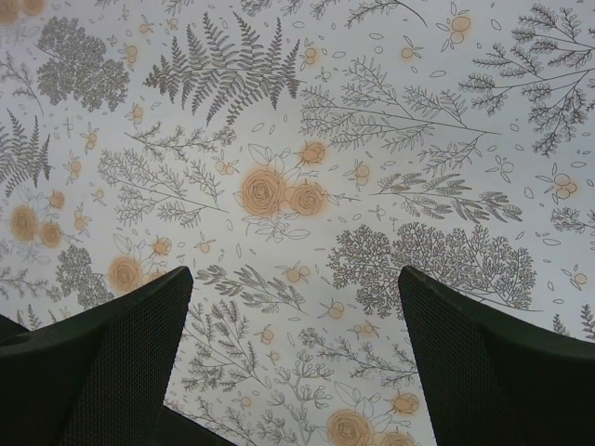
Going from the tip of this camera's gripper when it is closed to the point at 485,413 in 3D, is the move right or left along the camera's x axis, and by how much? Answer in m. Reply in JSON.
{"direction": "right", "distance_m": 0.044}

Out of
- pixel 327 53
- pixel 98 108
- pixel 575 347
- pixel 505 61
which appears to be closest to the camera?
pixel 575 347

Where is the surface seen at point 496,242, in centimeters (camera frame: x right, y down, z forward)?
(14.9, 1.2, 27.2)

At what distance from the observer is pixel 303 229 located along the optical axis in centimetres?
31.4

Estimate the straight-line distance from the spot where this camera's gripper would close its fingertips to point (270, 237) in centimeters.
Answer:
17.6

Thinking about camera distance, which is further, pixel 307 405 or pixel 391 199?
pixel 307 405

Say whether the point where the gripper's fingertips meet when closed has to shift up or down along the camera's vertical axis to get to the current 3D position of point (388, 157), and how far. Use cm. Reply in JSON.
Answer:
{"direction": "up", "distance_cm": 7.5}

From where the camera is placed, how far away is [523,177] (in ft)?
0.870

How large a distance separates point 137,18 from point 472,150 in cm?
33.2

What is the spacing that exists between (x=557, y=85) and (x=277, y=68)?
21.3cm

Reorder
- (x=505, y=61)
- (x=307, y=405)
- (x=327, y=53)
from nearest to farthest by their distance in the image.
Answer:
1. (x=505, y=61)
2. (x=327, y=53)
3. (x=307, y=405)

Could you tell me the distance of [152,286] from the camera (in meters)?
0.118

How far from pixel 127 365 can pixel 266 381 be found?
25.9 cm

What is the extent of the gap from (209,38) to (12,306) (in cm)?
37.2

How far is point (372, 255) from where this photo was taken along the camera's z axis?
29.9 cm

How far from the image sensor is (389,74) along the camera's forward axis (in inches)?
11.34

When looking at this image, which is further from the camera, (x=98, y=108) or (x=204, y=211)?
(x=98, y=108)

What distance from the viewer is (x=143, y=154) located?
356mm

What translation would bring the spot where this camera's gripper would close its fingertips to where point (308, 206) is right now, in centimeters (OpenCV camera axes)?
(1.0, -3.6, 16.3)

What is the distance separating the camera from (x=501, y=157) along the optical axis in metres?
0.269

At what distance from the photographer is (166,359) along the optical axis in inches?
4.78

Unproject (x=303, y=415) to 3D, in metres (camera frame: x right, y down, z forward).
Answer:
(0.005, 0.168, 0.323)

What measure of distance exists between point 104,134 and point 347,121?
0.809 feet

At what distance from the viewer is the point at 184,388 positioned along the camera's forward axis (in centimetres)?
35.6

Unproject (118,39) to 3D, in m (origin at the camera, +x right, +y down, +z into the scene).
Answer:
(-0.178, -0.186, 0.358)

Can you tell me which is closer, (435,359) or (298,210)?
(435,359)

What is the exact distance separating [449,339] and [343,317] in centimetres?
21.3
